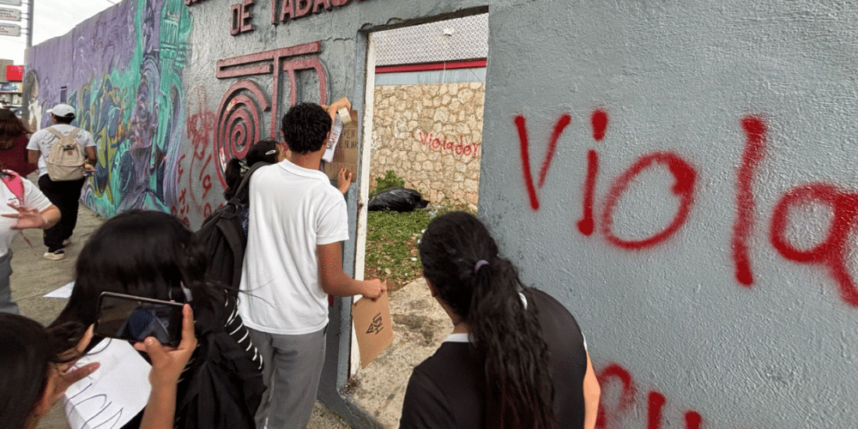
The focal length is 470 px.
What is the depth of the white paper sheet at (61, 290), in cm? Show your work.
Edges: (43, 297), (74, 282)
Real size ≈ 10.5 cm
Size in the image = sqrt((74 - 43)^2 + (297 - 282)^2) = 34 px
Depth = focal length * real size / size in the image = 470 * 10.5 / 34 = 145.1 cm
